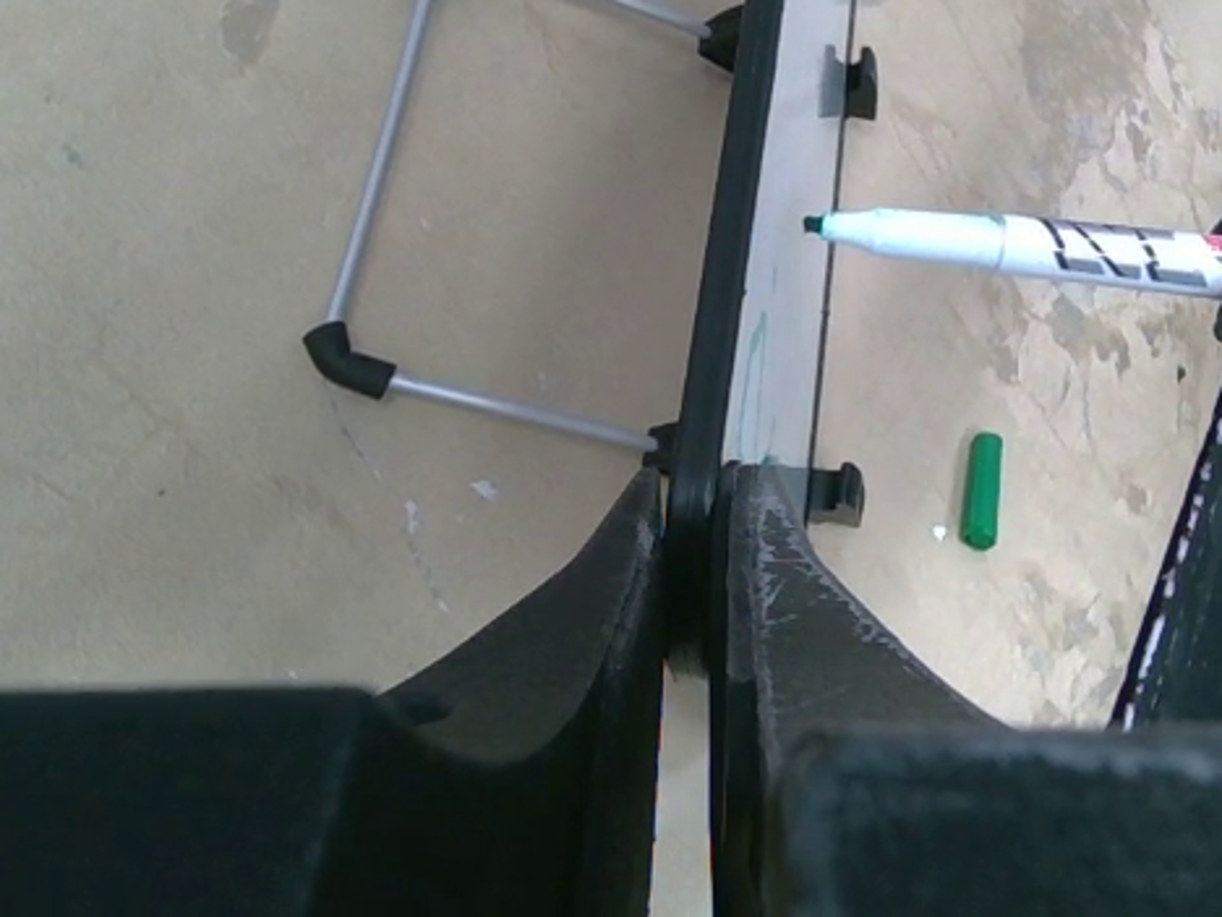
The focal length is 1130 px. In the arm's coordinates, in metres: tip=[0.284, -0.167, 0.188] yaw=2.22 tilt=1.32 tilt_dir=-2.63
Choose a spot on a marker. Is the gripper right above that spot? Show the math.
Marker: at (1152, 259)
Spot straight below the gripper: (399, 662)
Error right in the picture ≈ 0.067 m
Error up in the picture ≈ 0.043 m
Picture right, in the arm's axes = (cos(yaw), sin(yaw)) = (cos(2.22), sin(2.22)) = (-0.605, 0.797)
Picture up, in the arm's axes = (-sin(yaw), cos(yaw)) = (-0.797, -0.605)
Move = error right × picture right + error up × picture up = 0.067 × (-0.605, 0.797) + 0.043 × (-0.797, -0.605) = (-0.075, 0.027) m
New position = tip + move = (0.284, -0.167) + (-0.075, 0.027) = (0.209, -0.140) m
Distance to move = √((-0.075)² + 0.027²) = 0.080 m
Lined up (within 0.02 m)? 0.080 ≥ 0.02, so no
